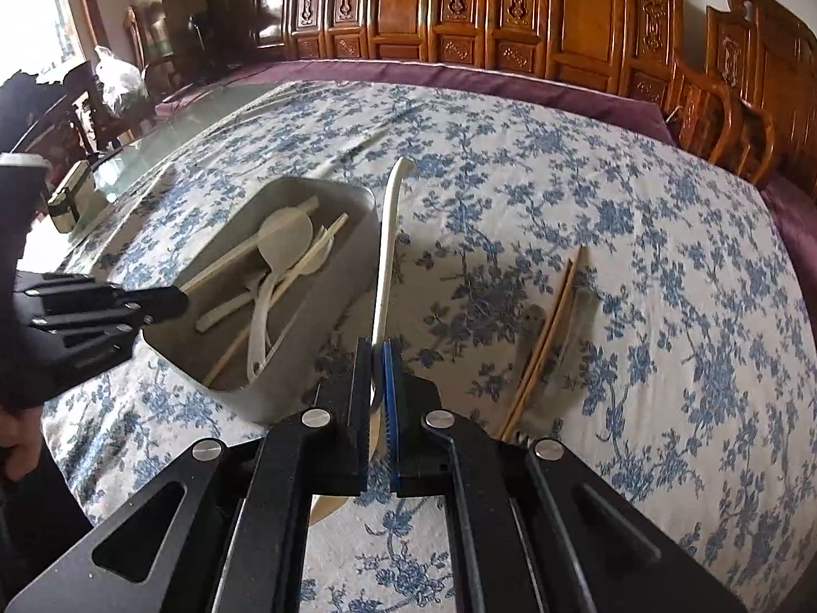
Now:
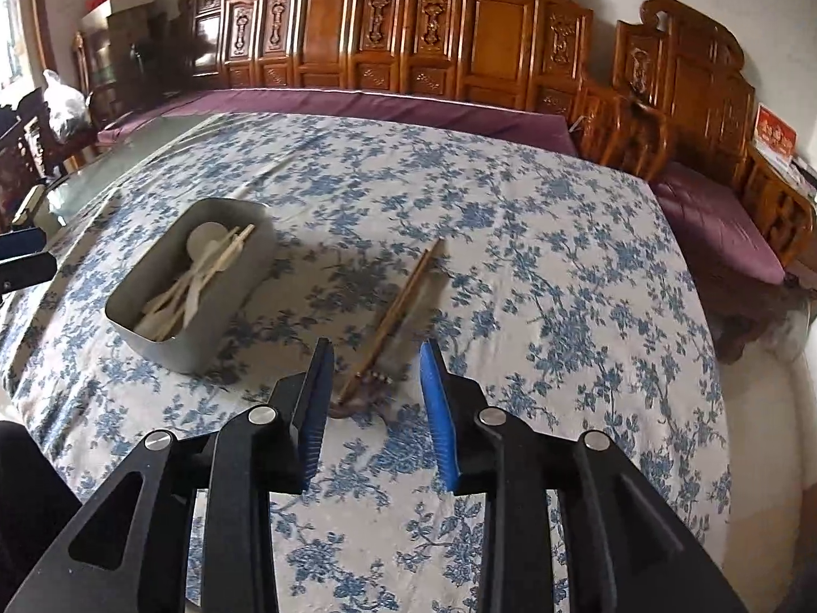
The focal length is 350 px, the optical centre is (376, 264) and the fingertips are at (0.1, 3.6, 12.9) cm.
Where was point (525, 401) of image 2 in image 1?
[678, 463]
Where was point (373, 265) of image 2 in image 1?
[508, 277]
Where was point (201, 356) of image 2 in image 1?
[278, 397]
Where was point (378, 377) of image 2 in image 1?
[525, 442]
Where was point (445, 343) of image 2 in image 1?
[601, 391]
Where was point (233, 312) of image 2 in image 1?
[324, 335]
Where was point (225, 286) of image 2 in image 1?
[315, 298]
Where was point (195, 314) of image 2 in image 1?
[274, 342]
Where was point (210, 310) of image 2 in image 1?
[296, 334]
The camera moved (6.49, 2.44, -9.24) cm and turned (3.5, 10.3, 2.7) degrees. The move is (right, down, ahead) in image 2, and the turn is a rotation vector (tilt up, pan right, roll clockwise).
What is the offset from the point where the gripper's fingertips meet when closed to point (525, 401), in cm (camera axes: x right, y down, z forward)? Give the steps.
In image 1: (678, 463)
Lens distortion: too large to triangulate
Depth by eye ≈ 26.6 cm
Right of the camera ≈ 12.8 cm
Down from the camera ≈ 11.8 cm
From the fingertips = (right, down, depth) - fingertips = (12.8, 11.8, 26.6) - (0.1, 3.6, 12.9) = (12.7, 8.2, 13.7) cm
Would the fingertips close on that exact spot? no
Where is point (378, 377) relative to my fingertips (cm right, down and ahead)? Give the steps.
In image 1: (525, 442)
Lens distortion: too large to triangulate
Depth by eye ≈ 29.0 cm
Right of the camera ≈ 0.1 cm
Down from the camera ≈ 9.8 cm
From the fingertips = (right, down, depth) - fingertips = (0.1, 9.8, 29.0) - (0.1, 3.6, 12.9) = (0.0, 6.2, 16.1) cm
Would the fingertips close on that exact spot? no
